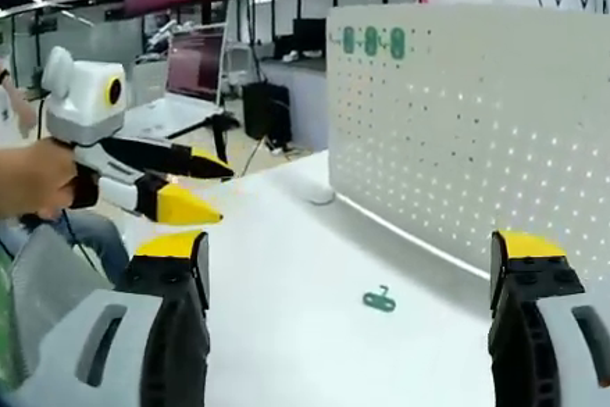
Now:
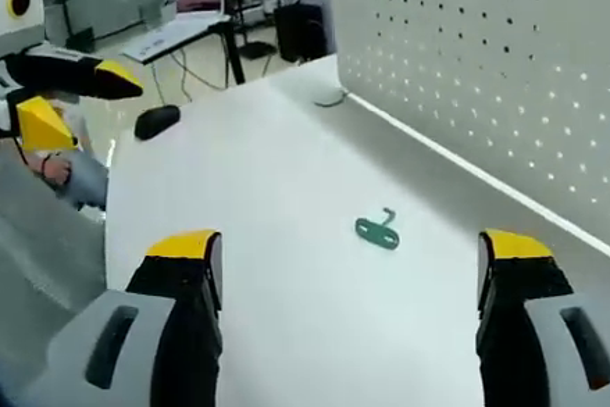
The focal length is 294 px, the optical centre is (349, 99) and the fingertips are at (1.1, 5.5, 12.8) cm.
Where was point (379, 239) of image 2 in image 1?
[380, 305]
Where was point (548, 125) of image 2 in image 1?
[515, 216]
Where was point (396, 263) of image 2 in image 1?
[393, 323]
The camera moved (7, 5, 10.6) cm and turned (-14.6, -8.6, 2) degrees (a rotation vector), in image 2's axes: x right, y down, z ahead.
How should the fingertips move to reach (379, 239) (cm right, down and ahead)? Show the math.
In image 1: (380, 305)
Lens distortion: too large to triangulate
Depth by eye ≈ 23.9 cm
Right of the camera ≈ 2.7 cm
Down from the camera ≈ 12.4 cm
Offset = (right, down, depth) - fingertips = (2.7, 12.4, 23.9) - (1.1, 5.5, 12.8) = (1.6, 6.9, 11.1) cm
Is that point where the fingertips would close? no
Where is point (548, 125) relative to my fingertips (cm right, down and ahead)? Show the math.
In image 1: (515, 216)
Lens distortion: too large to triangulate
Depth by eye ≈ 21.4 cm
Right of the camera ≈ 17.4 cm
Down from the camera ≈ 2.3 cm
Offset = (right, down, depth) - fingertips = (17.4, 2.3, 21.4) - (1.1, 5.5, 12.8) = (16.3, -3.2, 8.6) cm
Is that point where the fingertips would close? no
